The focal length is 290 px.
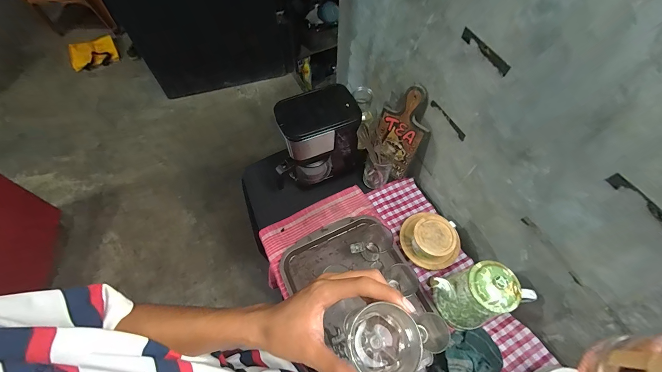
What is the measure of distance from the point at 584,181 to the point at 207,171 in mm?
1898

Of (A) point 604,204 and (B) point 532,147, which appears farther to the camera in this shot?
(B) point 532,147

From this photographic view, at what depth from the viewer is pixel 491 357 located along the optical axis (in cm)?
64.2

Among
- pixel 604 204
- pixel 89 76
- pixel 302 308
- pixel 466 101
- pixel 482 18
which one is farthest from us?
pixel 89 76

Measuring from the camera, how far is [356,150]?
0.922m

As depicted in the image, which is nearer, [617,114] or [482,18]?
[617,114]

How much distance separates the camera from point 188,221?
1589 millimetres

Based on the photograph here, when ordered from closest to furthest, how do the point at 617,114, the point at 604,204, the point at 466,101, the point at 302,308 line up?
the point at 302,308, the point at 617,114, the point at 604,204, the point at 466,101

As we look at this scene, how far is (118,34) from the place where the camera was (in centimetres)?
207.6

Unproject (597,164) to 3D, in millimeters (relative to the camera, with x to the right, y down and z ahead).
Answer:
(398, -32, 432)

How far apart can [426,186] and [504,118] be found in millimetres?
379

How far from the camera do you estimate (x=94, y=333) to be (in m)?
0.259

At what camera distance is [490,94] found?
0.558m

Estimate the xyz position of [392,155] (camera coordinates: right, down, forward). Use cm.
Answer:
(18.2, -9.0, 86.2)

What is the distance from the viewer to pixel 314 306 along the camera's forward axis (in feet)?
0.840

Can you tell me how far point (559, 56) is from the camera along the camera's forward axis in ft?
1.392

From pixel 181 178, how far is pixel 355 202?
4.416 ft

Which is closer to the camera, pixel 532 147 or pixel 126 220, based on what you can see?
pixel 532 147

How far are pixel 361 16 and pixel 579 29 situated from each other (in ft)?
2.049

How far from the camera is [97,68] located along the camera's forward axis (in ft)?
6.591

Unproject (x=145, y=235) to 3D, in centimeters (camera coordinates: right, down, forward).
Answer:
(-100.6, 27.0, 157.4)

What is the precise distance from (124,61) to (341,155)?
2.051 metres

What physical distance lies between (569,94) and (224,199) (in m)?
1.579
